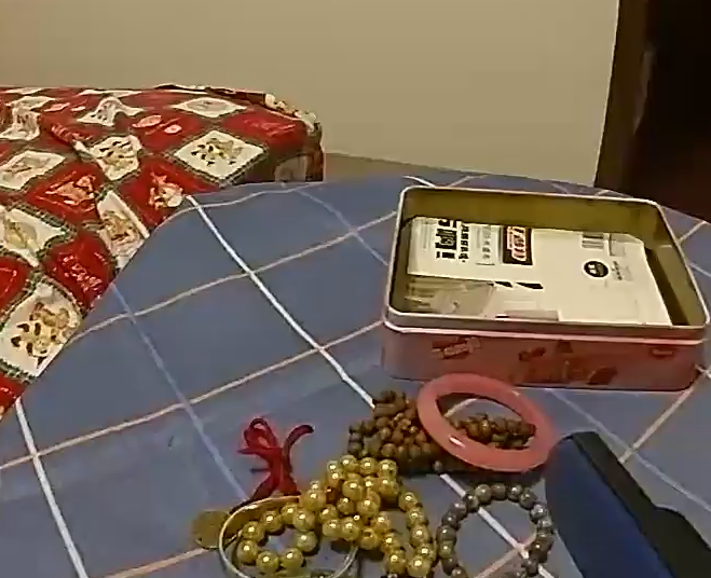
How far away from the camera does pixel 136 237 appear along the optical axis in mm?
521

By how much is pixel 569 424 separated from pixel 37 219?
1.464 ft

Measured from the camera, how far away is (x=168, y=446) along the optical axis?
1.116 ft

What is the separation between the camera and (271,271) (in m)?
0.468

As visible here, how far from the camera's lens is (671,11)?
8.596 feet

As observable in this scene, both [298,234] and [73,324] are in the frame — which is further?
[298,234]

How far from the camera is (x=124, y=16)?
1623 millimetres

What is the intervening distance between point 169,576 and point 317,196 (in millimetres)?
348

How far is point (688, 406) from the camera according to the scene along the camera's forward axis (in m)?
0.363

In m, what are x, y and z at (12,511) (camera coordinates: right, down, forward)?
(-0.169, 0.116, 0.290)

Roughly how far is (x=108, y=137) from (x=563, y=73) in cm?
115.0

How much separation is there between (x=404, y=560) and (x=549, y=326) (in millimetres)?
153

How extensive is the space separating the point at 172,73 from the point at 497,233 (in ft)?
4.764

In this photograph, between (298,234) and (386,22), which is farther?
(386,22)

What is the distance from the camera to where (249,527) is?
29.9cm

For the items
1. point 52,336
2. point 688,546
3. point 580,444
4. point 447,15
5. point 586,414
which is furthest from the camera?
point 447,15

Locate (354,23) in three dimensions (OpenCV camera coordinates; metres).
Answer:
(0.008, -0.632, 1.500)

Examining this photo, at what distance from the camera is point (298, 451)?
0.347m

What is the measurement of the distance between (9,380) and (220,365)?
5.70 inches

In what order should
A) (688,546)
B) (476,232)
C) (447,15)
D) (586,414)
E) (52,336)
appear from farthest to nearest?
1. (447,15)
2. (476,232)
3. (52,336)
4. (586,414)
5. (688,546)

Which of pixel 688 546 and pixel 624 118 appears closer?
pixel 688 546

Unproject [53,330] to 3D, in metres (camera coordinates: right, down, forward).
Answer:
(-0.210, 0.031, 0.431)

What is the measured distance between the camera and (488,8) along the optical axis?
55.20 inches
